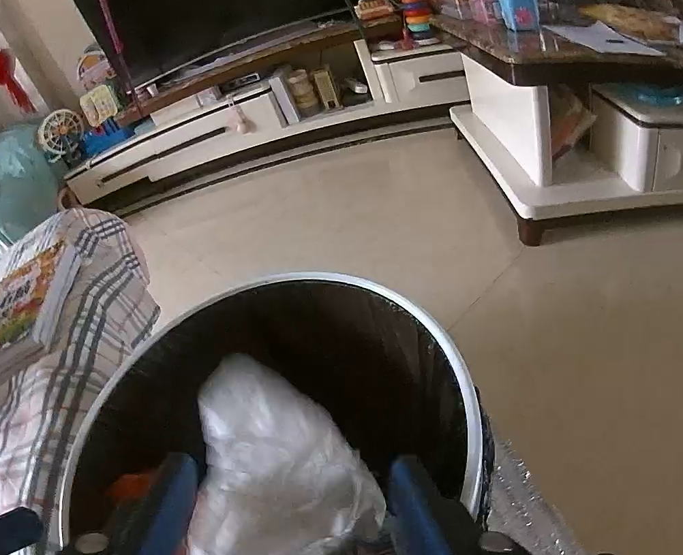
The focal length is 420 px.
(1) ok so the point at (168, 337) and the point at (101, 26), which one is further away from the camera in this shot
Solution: That's the point at (101, 26).
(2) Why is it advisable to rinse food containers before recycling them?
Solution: Rinsing removes food residue that could contaminate other recyclable materials.
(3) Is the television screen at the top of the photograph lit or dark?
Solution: Dark
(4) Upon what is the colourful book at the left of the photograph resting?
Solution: A plaid cloth
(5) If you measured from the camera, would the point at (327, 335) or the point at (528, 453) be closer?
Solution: Should be the point at (327, 335).
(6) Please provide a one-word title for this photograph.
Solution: Disposal
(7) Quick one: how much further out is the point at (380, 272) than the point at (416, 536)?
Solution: Around 91.0 centimetres, I think.
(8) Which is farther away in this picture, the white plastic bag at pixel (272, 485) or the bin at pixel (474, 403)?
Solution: The white plastic bag is the more distant one.
